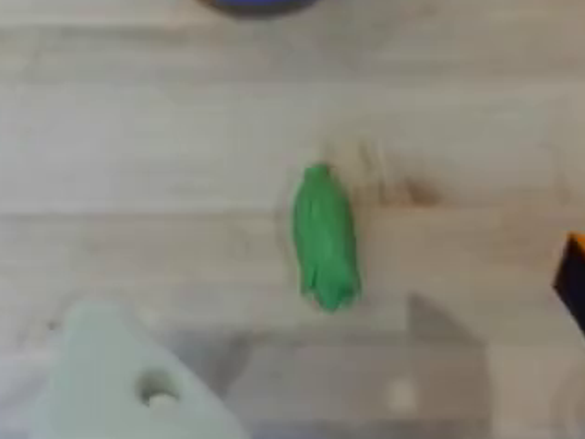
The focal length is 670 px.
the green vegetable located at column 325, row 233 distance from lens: 15.8 inches
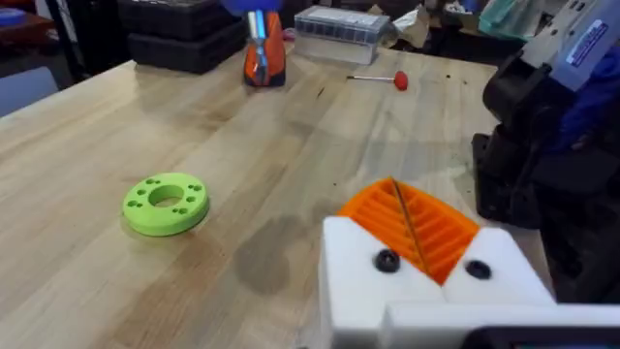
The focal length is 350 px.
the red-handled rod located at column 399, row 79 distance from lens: 28.1 inches
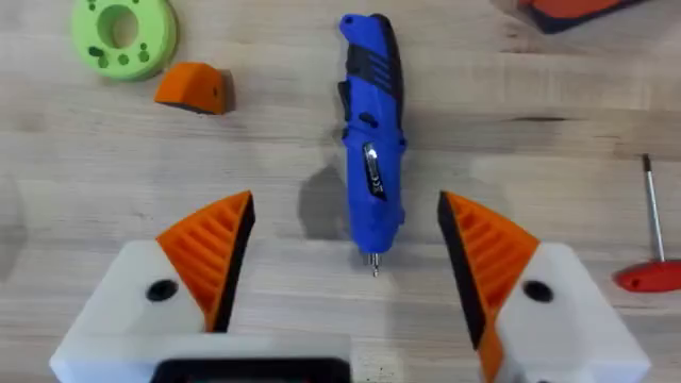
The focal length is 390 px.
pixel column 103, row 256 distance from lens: 15.0 inches
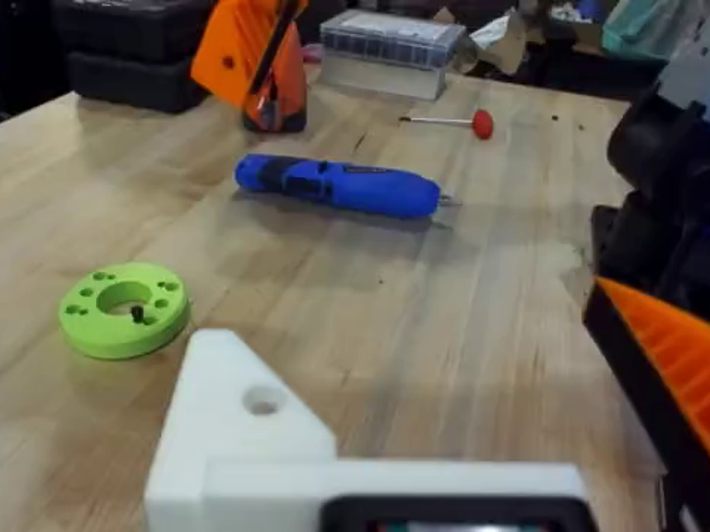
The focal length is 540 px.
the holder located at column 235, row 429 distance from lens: 4.8 inches
